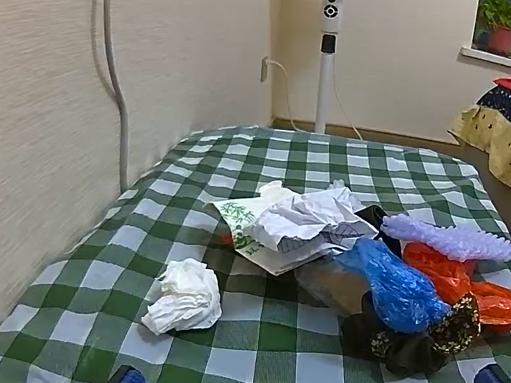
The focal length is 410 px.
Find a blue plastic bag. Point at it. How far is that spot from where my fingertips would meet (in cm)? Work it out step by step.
Where the fingertips would meet: pixel (310, 360), depth ≈ 13.1 cm
Blue plastic bag: pixel (395, 287), depth ≈ 25.4 cm
Forward = object depth − fingertip depth = 25.4 − 13.1 = 12.3 cm
Right of the fingertips ≈ 5.3 cm
Down from the fingertips ≈ -1.3 cm
Distance = √(forward² + right² + down²) = √(12.3² + 5.3² + (-1.3)²) = 13.5 cm
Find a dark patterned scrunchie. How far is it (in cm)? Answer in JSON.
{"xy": [412, 342], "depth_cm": 26.1}
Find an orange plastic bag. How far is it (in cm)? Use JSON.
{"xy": [494, 302], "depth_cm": 29.4}
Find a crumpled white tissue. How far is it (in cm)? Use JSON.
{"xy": [182, 296], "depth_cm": 27.6}
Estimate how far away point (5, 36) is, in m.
0.21
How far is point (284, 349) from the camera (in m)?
0.28
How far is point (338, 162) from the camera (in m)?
0.59
